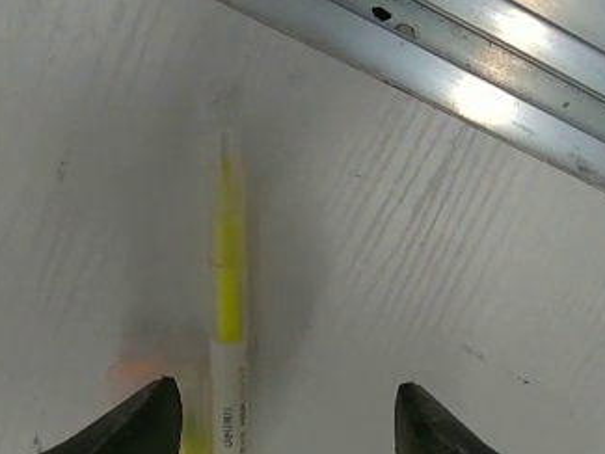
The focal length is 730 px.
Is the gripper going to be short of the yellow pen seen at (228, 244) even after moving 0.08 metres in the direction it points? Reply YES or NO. NO
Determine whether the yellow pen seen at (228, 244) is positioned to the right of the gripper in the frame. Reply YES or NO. NO
